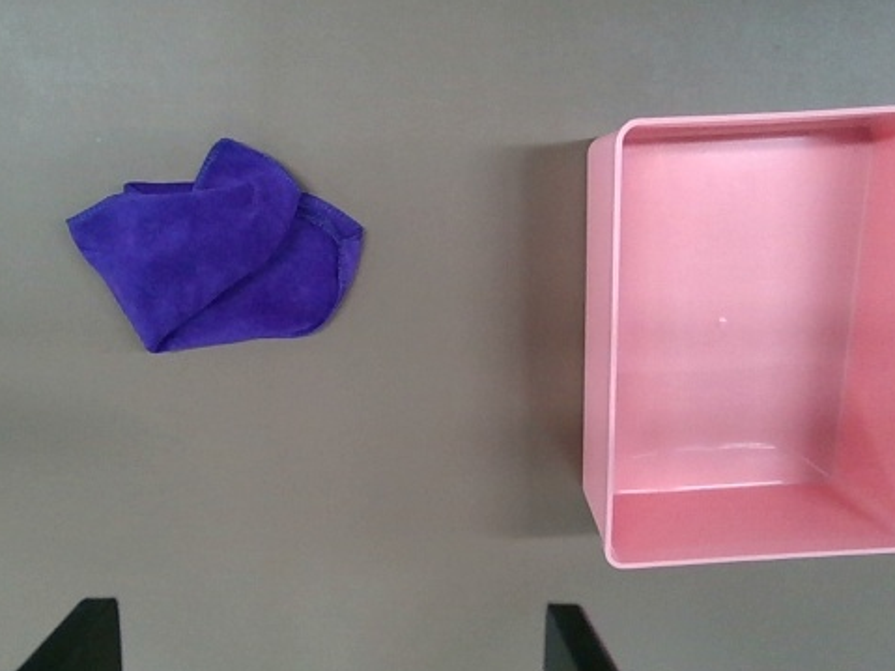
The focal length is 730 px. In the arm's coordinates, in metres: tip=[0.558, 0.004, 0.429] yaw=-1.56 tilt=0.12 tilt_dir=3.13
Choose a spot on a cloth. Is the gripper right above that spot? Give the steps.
Cloth: at (217, 247)
Where the gripper would land: (370, 301)
Error right in the picture ≈ -0.112 m
Error up in the picture ≈ 0.048 m
Picture right, in the arm's axes = (cos(yaw), sin(yaw)) = (cos(-1.56), sin(-1.56)) = (0.011, -1.000)
Picture up, in the arm's axes = (-sin(yaw), cos(yaw)) = (1.000, 0.011)
Move = error right × picture right + error up × picture up = -0.112 × (0.011, -1.000) + 0.048 × (1.000, 0.011) = (0.047, 0.113) m
Goal = tip + move = (0.558, 0.004) + (0.047, 0.113) = (0.605, 0.117) m
Length of the move = √(0.047² + 0.113²) = 0.122 m
Lined up (within 0.02 m)? 0.122 ≥ 0.02, so no
